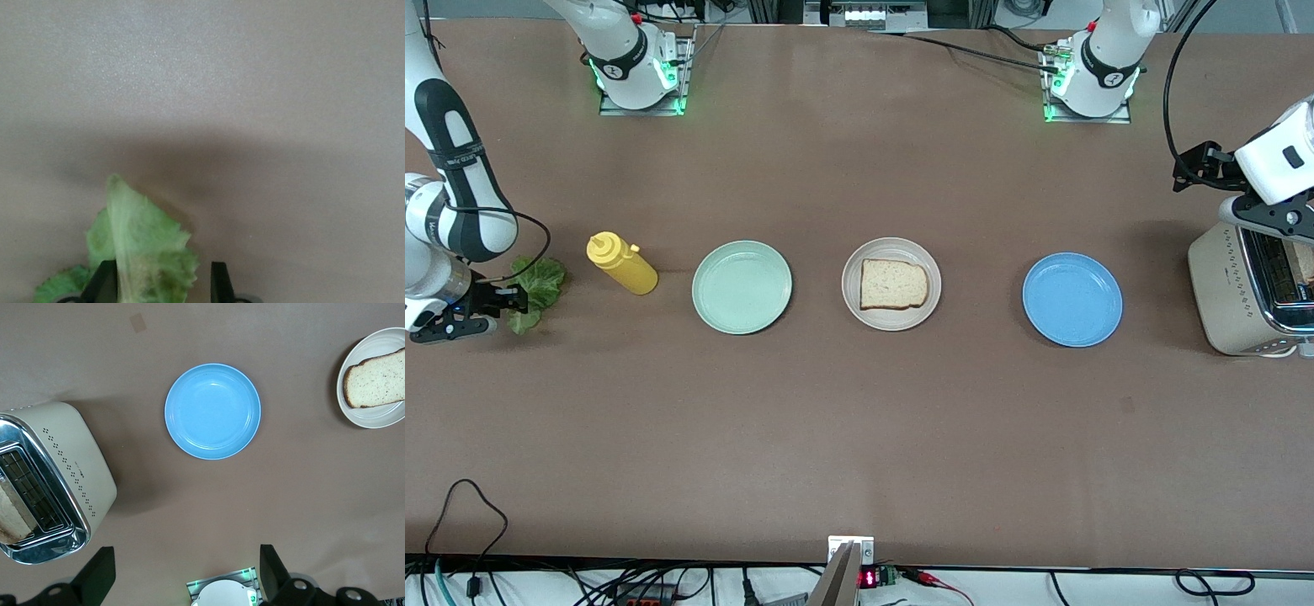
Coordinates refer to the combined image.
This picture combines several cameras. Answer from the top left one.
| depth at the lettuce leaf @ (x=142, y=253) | 144 mm |
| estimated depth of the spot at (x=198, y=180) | 170 mm |
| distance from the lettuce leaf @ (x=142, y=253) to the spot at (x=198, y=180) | 49 mm |
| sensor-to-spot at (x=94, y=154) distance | 164 mm |
